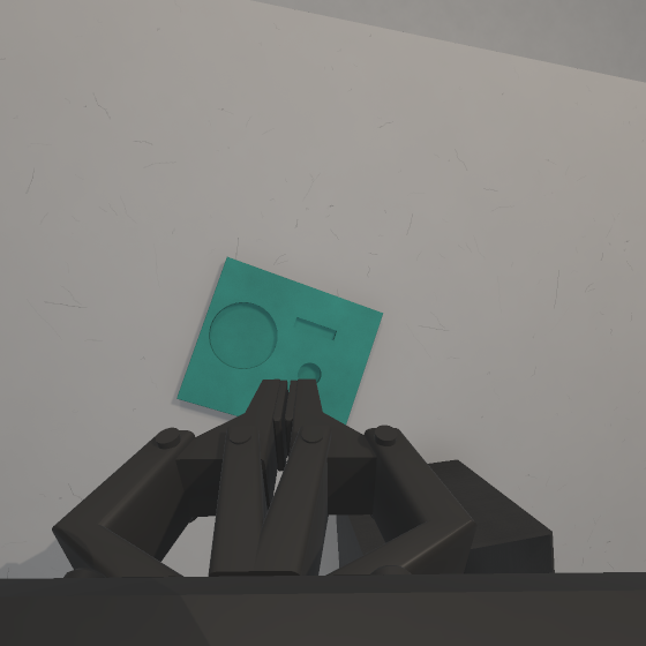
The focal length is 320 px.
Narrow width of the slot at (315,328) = 1 centimetre
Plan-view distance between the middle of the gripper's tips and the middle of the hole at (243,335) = 3 centimetres
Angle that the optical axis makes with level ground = 81°
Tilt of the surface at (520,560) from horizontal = 90°
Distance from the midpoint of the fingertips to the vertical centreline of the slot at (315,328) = 3 centimetres
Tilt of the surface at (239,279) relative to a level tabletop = 0°
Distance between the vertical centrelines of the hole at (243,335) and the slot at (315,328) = 6 centimetres
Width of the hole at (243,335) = 5 centimetres
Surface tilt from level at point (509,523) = 90°
